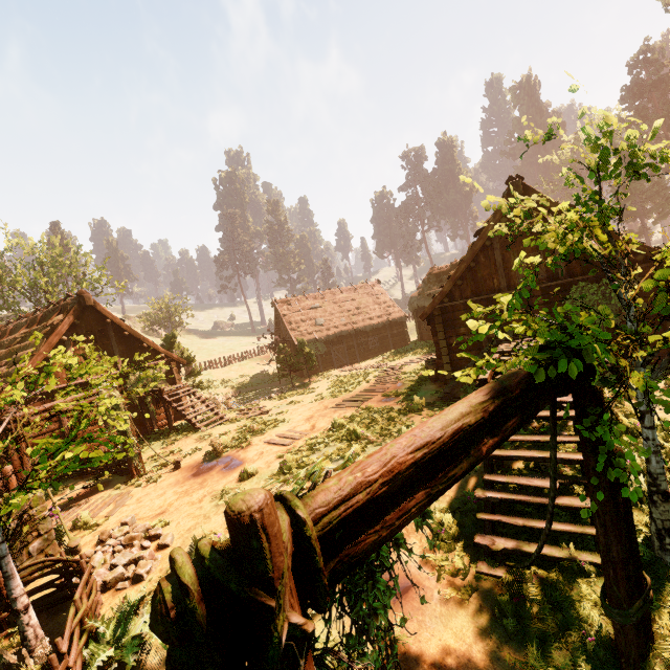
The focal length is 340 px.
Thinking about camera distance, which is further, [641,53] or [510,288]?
[641,53]

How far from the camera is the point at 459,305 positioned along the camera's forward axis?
1482 centimetres

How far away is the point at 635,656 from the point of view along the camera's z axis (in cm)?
332

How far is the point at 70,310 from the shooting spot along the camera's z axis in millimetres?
16297

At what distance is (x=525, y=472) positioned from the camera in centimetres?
663

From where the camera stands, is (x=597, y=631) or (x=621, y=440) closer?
(x=621, y=440)

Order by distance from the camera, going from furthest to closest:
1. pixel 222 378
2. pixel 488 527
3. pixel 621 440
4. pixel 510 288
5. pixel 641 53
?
pixel 641 53
pixel 222 378
pixel 510 288
pixel 488 527
pixel 621 440

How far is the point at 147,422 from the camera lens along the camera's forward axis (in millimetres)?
18078

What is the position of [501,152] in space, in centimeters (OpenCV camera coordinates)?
(3748, -4100, 7519)

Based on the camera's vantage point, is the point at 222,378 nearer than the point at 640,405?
No

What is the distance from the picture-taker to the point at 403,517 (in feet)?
5.58

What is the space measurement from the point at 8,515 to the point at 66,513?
499 centimetres

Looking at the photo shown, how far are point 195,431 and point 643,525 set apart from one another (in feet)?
51.8

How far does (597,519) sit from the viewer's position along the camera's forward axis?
3.29 m

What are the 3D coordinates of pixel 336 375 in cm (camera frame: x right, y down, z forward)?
(13, 324, 2689)

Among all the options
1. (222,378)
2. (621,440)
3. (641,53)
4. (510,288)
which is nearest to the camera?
(621,440)

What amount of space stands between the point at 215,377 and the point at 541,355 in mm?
38213

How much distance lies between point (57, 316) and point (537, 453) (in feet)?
66.0

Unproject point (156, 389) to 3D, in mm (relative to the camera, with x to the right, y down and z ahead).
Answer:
(-9083, 2797, 17047)

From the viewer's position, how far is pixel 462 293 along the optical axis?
49.2ft

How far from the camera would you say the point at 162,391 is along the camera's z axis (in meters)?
17.0

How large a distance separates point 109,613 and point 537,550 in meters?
7.10

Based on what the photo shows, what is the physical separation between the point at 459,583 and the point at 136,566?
21.0 feet
